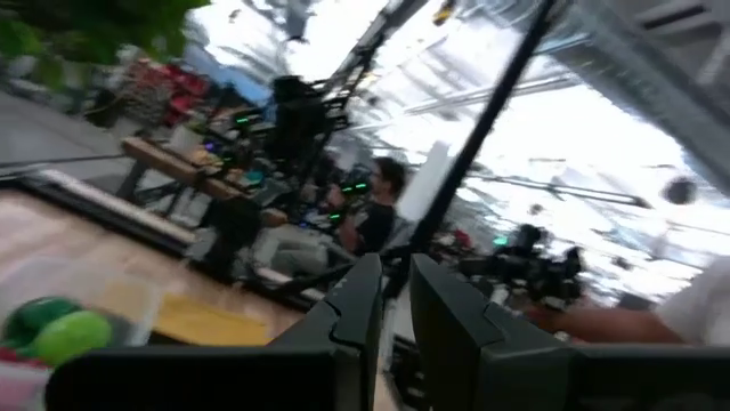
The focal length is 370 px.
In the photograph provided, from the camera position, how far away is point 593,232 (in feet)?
14.65

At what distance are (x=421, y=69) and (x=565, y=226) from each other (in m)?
2.61

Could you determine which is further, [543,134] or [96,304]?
[543,134]

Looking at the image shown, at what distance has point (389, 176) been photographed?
6.934 feet

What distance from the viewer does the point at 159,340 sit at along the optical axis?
0.45m

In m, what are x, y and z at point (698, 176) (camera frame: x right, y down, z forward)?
(2.991, -0.292, 3.304)

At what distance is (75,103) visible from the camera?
4.52m

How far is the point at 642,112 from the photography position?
2794 millimetres

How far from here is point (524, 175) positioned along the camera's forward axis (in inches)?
183.03

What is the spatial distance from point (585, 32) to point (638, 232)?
2901 millimetres

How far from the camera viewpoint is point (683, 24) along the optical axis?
2.36 m

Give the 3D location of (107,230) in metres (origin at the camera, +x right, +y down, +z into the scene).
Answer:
(-0.470, 0.038, 0.663)

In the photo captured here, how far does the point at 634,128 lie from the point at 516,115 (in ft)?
3.72

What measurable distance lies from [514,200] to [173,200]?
3.96 meters

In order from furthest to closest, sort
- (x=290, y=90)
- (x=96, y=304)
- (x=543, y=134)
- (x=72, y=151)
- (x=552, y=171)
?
(x=552, y=171), (x=543, y=134), (x=72, y=151), (x=290, y=90), (x=96, y=304)

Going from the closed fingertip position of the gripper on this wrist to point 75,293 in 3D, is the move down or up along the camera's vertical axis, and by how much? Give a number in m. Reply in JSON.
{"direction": "down", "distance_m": 0.068}

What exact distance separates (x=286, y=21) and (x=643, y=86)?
3461 millimetres

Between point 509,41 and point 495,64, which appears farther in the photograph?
point 495,64

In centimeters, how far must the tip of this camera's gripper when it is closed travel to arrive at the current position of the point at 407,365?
82.5

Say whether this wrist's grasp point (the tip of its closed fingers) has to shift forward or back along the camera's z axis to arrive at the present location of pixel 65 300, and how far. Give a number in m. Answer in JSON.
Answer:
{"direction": "forward", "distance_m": 0.235}

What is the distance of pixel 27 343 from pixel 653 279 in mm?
5355

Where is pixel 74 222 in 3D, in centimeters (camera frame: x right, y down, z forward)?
(-50.1, 2.3, 62.6)

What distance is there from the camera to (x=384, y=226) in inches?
82.19

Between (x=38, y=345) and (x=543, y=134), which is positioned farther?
(x=543, y=134)

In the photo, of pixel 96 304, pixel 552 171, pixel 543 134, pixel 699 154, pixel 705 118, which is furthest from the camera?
pixel 552 171

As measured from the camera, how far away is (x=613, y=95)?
9.183ft

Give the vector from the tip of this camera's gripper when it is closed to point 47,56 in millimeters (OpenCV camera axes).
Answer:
(-242, -129, 155)
